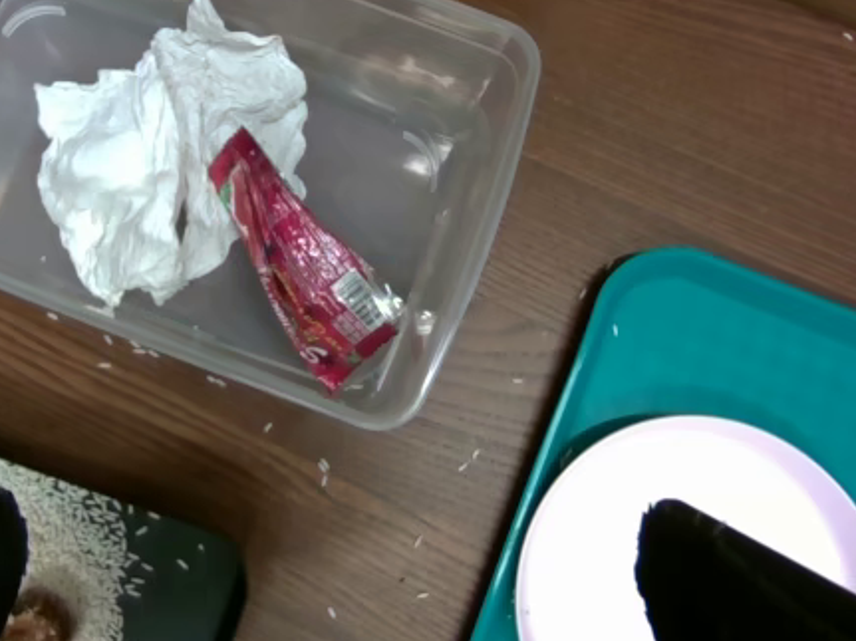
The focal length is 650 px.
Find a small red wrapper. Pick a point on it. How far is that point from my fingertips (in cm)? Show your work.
Where the fingertips would meet: at (328, 526), depth ~ 9.5 cm
Small red wrapper: at (338, 312), depth ~ 34.3 cm
Ahead = object depth - fingertip depth = 34.3 - 9.5 = 24.8 cm
Right of the fingertips ~ 0.3 cm
Down from the fingertips ~ -2.6 cm
Straight-line distance = sqrt(ahead**2 + right**2 + down**2) = sqrt(24.8**2 + 0.3**2 + (-2.6)**2) = 24.9 cm
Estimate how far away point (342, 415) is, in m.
0.326
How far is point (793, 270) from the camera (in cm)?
37.2
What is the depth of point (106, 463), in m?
0.350
